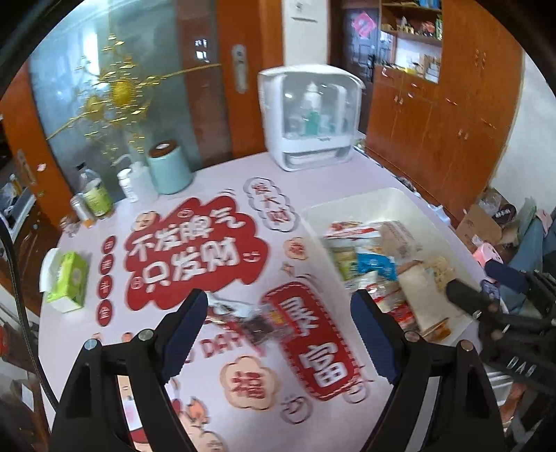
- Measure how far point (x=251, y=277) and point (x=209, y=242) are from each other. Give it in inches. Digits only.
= 5.0
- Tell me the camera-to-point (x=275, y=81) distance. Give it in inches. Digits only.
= 16.1
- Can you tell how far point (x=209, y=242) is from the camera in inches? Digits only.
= 17.2
